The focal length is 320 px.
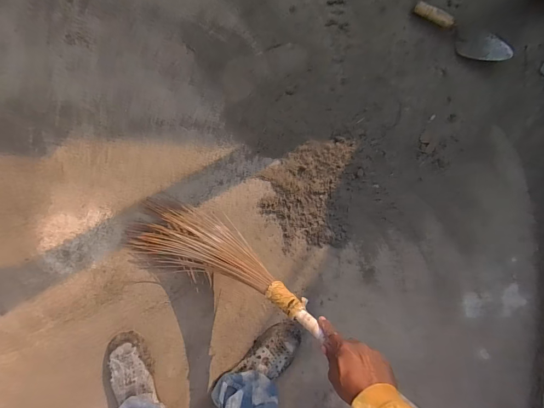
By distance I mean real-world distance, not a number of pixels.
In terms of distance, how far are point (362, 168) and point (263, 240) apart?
346 millimetres

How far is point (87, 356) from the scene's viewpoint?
83.1 cm

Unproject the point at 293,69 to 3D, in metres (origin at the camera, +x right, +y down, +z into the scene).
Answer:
(0.058, -0.365, 0.858)

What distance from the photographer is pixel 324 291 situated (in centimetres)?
90.1

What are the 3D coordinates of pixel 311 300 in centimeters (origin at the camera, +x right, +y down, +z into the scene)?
(11.3, 27.5, 90.2)

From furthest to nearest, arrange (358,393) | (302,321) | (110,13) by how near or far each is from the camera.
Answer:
(110,13) → (302,321) → (358,393)

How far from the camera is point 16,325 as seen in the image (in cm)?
79.0

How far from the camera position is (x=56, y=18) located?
2.505 ft

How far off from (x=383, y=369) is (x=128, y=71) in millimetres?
860

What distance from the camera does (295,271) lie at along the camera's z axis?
0.890 m

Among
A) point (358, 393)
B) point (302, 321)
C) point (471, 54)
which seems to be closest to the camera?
point (358, 393)

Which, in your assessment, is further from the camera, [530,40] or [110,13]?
[530,40]

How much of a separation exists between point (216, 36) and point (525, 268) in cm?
114.4

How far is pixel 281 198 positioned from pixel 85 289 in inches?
22.36

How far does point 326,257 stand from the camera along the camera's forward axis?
901 millimetres

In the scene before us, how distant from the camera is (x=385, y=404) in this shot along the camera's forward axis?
16.32 inches

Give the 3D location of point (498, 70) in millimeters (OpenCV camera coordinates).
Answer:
(682, -401, 968)

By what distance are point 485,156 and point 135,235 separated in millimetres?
1050

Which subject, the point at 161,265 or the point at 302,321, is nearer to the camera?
the point at 302,321

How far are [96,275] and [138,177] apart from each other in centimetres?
27.9

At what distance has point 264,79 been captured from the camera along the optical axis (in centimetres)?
84.9

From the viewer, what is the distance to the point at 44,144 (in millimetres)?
775

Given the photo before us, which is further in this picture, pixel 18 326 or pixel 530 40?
pixel 530 40
